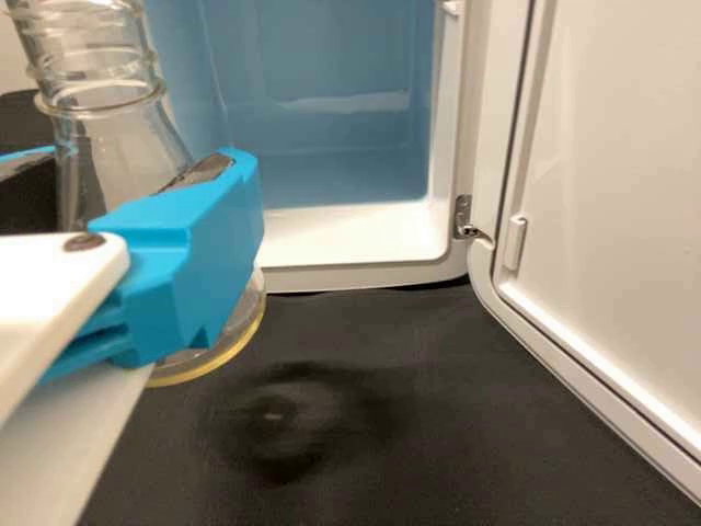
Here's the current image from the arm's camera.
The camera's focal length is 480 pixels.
real distance the point at (507, 420) to the point at (215, 439): 16.2 centimeters
real distance the point at (688, 55) to the point at (231, 420): 27.3 centimeters
real distance the point at (669, 150) to the point at (250, 499): 24.2 centimeters
